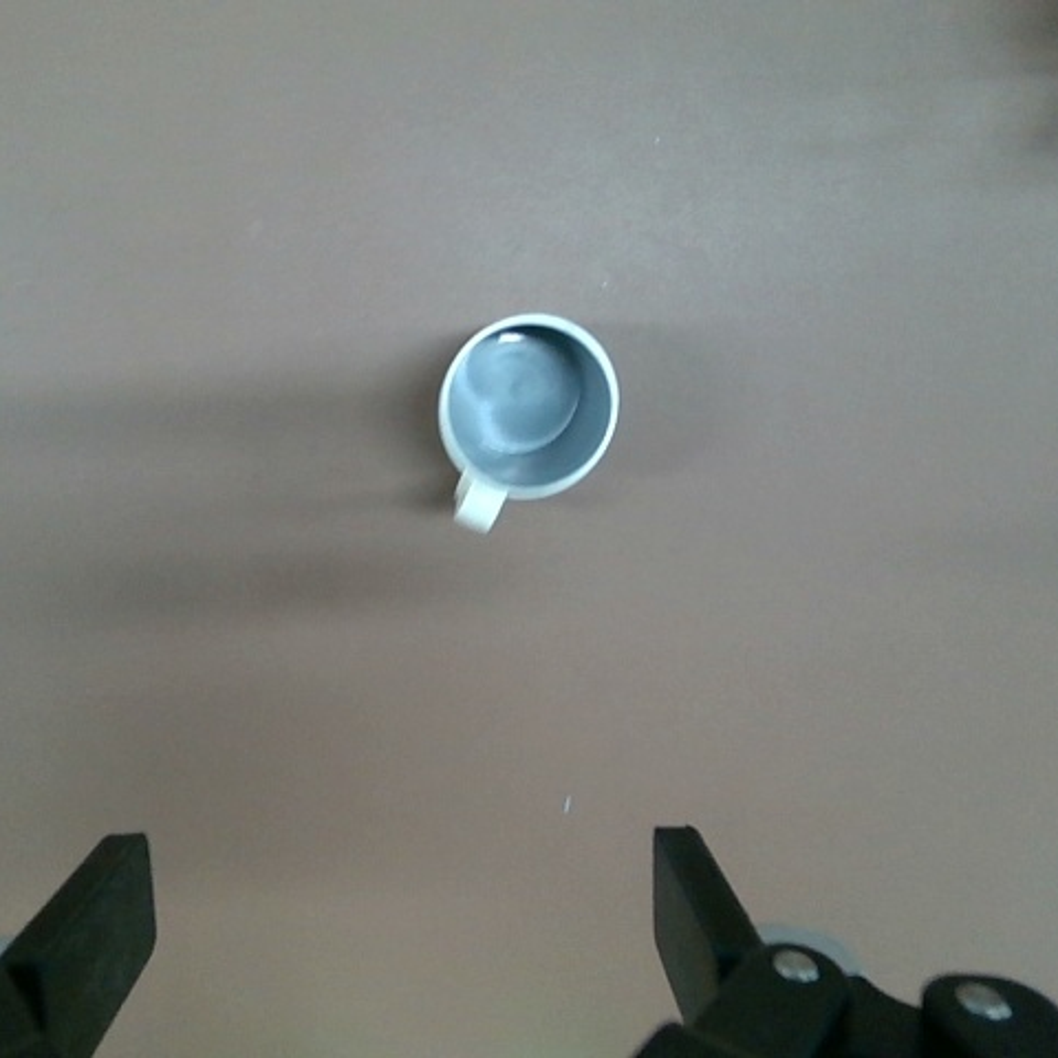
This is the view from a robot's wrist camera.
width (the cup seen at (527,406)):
96 millimetres
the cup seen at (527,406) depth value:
480 millimetres
